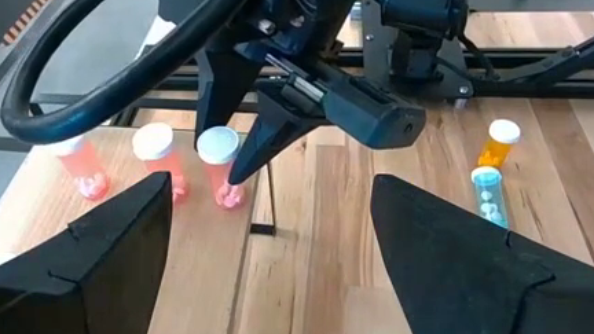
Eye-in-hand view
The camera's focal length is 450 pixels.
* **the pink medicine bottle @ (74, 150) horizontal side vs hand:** left
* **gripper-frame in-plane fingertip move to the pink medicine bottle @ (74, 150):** 12.4 cm to the left; 6.9 cm down
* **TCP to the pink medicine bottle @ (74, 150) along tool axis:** 18.0 cm
